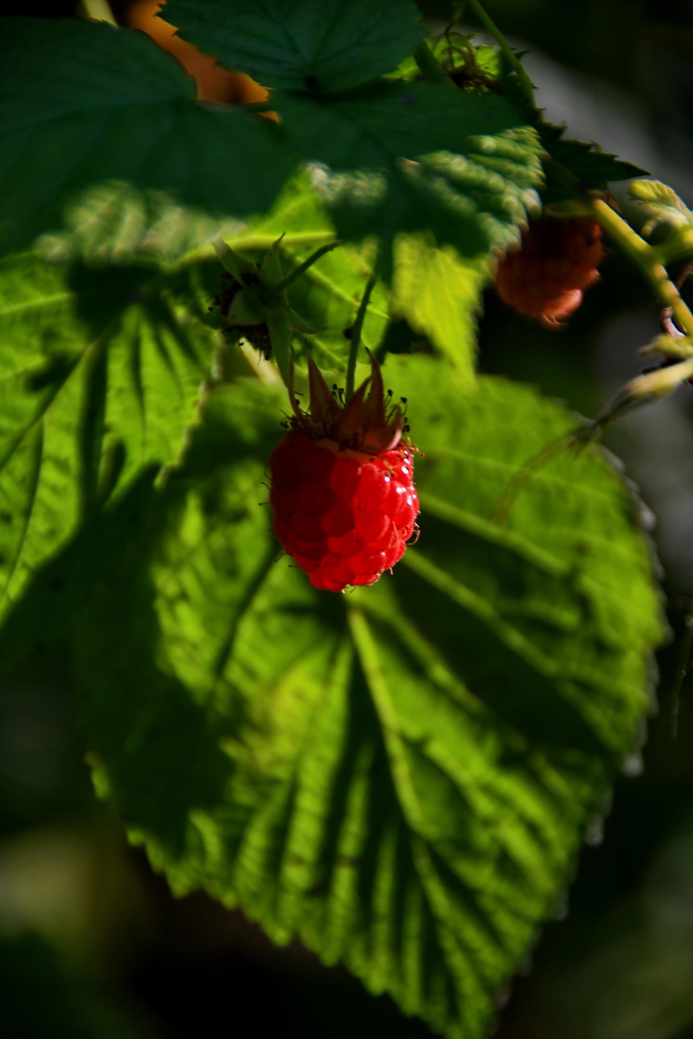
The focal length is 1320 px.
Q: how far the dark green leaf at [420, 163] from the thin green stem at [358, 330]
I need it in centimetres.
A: Close to 2.4 cm.
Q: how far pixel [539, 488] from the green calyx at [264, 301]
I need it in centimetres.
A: Close to 7.9 cm.
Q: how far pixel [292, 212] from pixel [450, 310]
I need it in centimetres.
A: Close to 4.7 cm.
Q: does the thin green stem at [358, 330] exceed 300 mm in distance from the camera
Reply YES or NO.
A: NO
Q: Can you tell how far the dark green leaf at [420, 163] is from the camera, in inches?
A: I'd say 5.5 in.
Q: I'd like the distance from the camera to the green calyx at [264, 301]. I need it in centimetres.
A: Approximately 16.5 cm.
